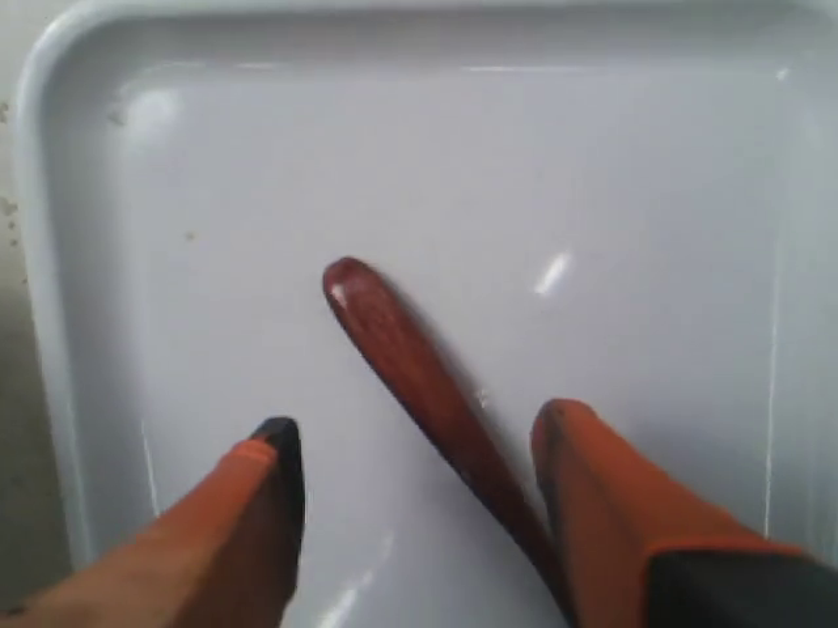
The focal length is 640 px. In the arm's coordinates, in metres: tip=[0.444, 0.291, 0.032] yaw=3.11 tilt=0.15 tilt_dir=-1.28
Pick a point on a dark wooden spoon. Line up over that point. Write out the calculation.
Dark wooden spoon: at (368, 308)
Going straight down, the gripper lands at: (428, 404)
Offset right in the image ≈ -0.015 m
Offset up in the image ≈ 0.022 m
Image right, in the arm's axes = (cos(yaw), sin(yaw)) = (cos(3.11), sin(3.11)) = (-1.000, 0.032)
Image up, in the arm's axes = (-sin(yaw), cos(yaw)) = (-0.032, -1.000)
Move = offset right × image right + offset up × image up = -0.015 × (-1.000, 0.032) + 0.022 × (-0.032, -1.000) = (0.014, -0.022) m
Goal = tip + move = (0.444, 0.291) + (0.014, -0.022) = (0.458, 0.269) m
Length of the move = √(0.014² + (-0.022)²) = 0.026 m
Lined up already (within 0.02 m)? 0.026 ≥ 0.02, so no
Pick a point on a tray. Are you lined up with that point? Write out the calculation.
Tray: at (595, 183)
Going straight down, the gripper lands at: (428, 404)
Offset right in the image ≈ 0.037 m
Offset up in the image ≈ 0.051 m
Image right, in the arm's axes = (cos(yaw), sin(yaw)) = (cos(3.11), sin(3.11)) = (-1.000, 0.032)
Image up, in the arm's axes = (-sin(yaw), cos(yaw)) = (-0.032, -1.000)
Move = offset right × image right + offset up × image up = 0.037 × (-1.000, 0.032) + 0.051 × (-0.032, -1.000) = (-0.039, -0.050) m
Goal = tip + move = (0.444, 0.291) + (-0.039, -0.050) = (0.405, 0.241) m
Length of the move = √((-0.039)² + (-0.050)²) = 0.063 m
Lined up (within 0.02 m)? 0.063 ≥ 0.02, so no
